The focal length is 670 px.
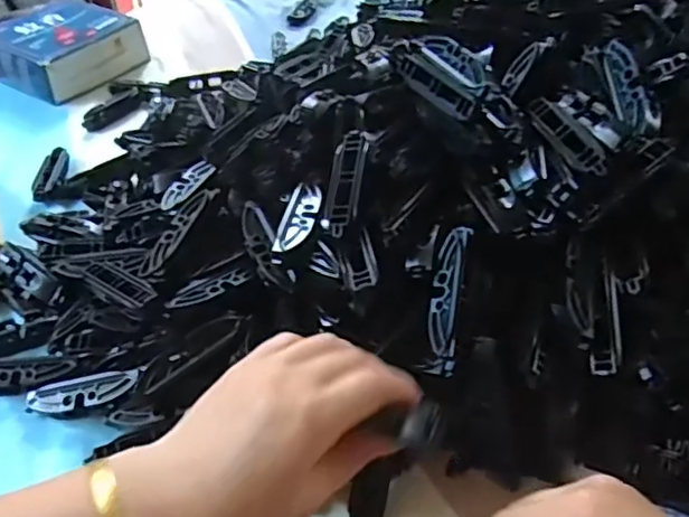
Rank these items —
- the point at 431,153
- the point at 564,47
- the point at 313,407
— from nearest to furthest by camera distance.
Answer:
the point at 313,407, the point at 431,153, the point at 564,47

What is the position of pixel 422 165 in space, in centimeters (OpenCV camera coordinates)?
(4.8, -5.8, 41.2)

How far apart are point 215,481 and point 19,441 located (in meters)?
0.191

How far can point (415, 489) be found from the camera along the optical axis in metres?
0.368

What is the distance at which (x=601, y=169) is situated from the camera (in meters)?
0.389

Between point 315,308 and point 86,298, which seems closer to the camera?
point 315,308

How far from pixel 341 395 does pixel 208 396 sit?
6.6cm

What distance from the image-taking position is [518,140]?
40.7cm

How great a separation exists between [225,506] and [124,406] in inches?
5.90

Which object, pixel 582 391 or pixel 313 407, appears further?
pixel 582 391

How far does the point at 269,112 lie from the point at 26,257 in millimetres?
207

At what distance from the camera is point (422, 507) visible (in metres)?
0.359

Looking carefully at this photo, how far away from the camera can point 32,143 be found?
0.671 meters

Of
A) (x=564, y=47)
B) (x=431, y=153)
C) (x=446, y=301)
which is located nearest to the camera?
(x=446, y=301)

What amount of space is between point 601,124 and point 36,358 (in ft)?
1.264

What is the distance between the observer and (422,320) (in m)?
0.381

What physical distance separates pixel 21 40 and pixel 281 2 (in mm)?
356

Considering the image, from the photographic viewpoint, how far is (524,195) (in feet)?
1.291

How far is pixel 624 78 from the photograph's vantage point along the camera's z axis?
42.8 cm

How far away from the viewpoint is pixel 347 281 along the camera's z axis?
14.82 inches

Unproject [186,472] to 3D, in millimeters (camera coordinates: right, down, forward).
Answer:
(-66, 89, 274)

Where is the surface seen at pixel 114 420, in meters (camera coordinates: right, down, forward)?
(-0.138, 0.097, 0.394)

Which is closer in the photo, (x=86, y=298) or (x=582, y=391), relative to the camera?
(x=582, y=391)
